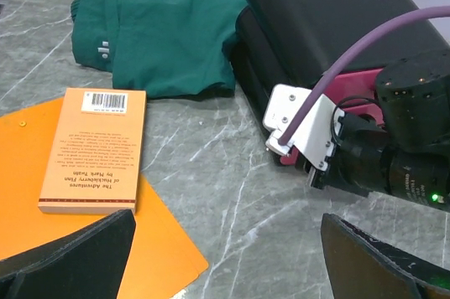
* **sideways alignment to the orange cover near (94,159):** left by 17.5 cm
* **the green cloth near (167,28) left or right of hand:** left
* **the green cloth near (167,28) approach depth from the gripper tips:** 39.7 cm
